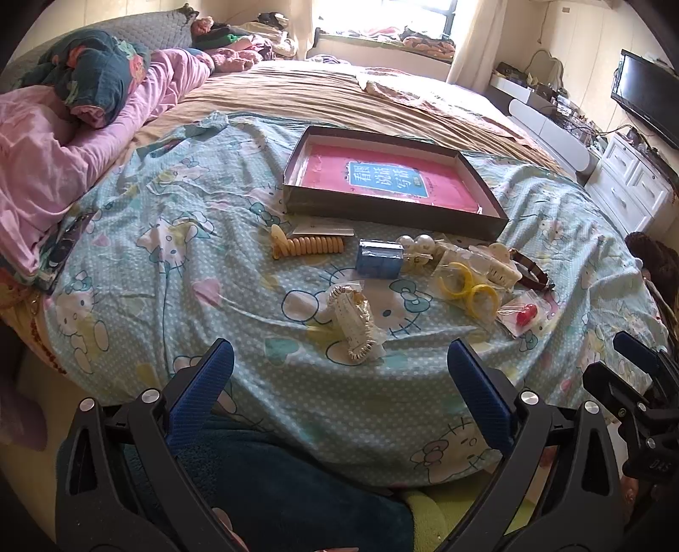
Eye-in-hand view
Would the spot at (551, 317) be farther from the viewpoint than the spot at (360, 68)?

No

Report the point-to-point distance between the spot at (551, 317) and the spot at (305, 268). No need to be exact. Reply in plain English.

The estimated distance from the spot at (305, 268) to the spot at (551, 317) is 302 mm.

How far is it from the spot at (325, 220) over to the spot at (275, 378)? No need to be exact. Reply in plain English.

The segment joining the spot at (325, 220) and the spot at (275, 378) has a length of 187 mm.

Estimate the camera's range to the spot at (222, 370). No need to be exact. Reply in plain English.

The camera is separated from the spot at (222, 370) by 97 mm.

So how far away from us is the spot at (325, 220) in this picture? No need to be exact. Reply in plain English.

The spot at (325, 220) appears at a camera distance of 305 mm.

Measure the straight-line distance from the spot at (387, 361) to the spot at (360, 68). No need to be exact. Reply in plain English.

Measured point to point, the spot at (387, 361) and the spot at (360, 68) are 1637 mm apart.

